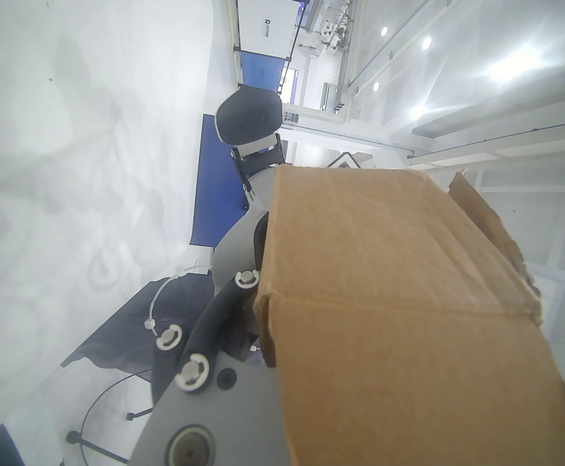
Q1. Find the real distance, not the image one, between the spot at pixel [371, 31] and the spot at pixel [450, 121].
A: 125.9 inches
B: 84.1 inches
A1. A

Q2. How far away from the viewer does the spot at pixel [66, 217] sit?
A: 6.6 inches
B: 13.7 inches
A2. A

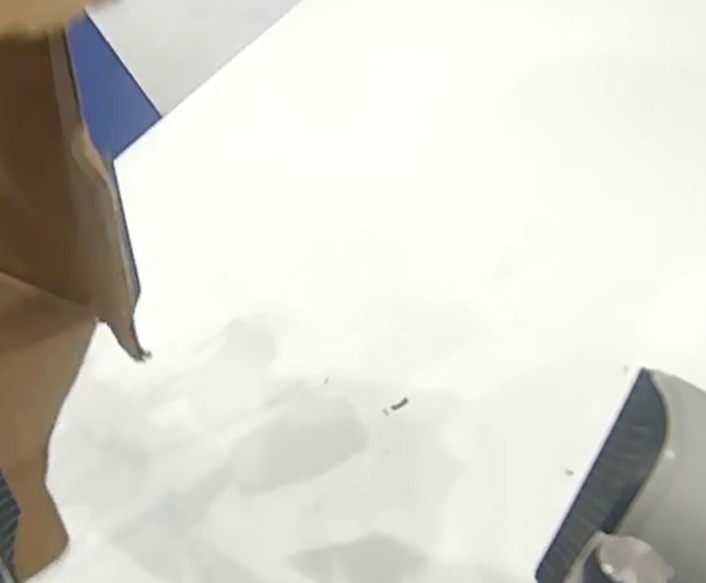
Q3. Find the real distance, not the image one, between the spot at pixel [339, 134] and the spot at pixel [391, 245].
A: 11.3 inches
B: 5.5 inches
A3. B

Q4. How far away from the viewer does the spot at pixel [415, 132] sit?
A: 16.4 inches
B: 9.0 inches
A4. A

